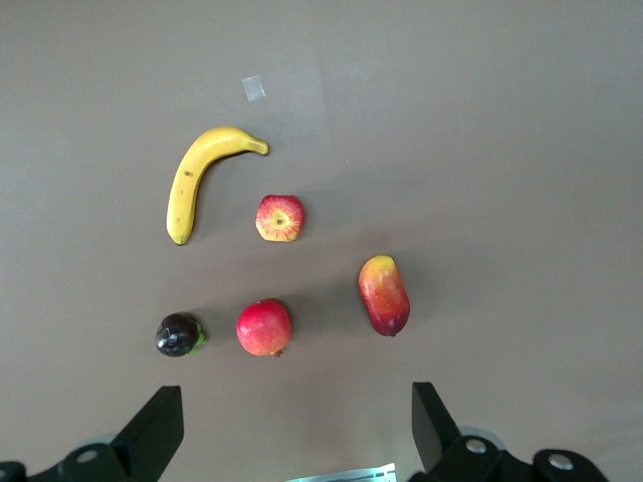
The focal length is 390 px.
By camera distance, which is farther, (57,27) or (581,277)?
(581,277)

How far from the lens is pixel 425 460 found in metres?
0.14

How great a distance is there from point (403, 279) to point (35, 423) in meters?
0.66

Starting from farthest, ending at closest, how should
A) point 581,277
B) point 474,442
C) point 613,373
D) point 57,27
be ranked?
point 613,373 → point 581,277 → point 57,27 → point 474,442

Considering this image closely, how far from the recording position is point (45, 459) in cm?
66.5

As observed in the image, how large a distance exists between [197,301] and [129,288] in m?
0.10

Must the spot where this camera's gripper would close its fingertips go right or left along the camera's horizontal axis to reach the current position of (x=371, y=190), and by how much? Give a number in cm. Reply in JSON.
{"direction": "right", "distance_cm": 7.7}

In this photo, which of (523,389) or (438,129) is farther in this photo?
(523,389)

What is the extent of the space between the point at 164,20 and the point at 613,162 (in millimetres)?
650

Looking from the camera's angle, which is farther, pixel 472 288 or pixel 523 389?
pixel 523 389

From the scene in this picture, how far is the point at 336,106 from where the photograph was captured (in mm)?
532

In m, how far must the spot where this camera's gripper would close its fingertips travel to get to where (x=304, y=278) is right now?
0.43

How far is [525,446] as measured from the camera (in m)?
0.67

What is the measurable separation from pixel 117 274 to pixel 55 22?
0.35 metres

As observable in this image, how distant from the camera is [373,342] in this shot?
2.034ft

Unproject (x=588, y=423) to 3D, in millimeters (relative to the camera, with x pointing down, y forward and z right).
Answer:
(304, 659, 450)

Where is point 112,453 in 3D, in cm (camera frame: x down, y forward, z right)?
(5.7, 10.6, -5.9)

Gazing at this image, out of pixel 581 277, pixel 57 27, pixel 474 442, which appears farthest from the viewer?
pixel 581 277

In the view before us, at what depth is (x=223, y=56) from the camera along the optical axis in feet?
1.69

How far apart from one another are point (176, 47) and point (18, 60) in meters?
0.21

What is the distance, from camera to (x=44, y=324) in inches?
23.84

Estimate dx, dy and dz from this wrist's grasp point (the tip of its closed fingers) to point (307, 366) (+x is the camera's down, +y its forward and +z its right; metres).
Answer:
(0.133, 0.465, -0.017)

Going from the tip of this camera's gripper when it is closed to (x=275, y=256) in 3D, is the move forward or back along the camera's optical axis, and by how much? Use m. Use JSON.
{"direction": "forward", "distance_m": 0.419}

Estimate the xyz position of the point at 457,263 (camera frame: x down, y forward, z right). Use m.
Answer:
(0.028, 0.589, 0.201)

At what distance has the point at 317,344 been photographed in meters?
0.62

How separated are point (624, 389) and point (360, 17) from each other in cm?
71.8

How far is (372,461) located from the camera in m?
0.67
